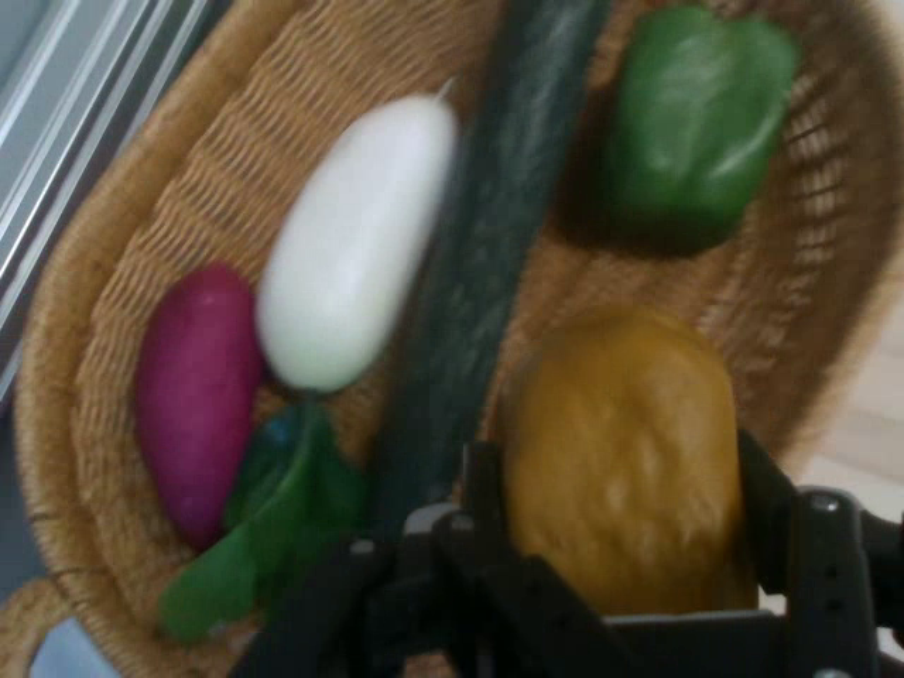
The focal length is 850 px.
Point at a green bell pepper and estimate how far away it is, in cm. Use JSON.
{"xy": [699, 120], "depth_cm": 31.0}
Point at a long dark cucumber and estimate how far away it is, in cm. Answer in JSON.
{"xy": [479, 267], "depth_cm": 33.0}
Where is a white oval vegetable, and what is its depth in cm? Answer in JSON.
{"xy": [355, 247], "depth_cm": 33.8}
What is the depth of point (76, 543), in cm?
32.0
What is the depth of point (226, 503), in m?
0.34
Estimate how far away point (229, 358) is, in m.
0.35
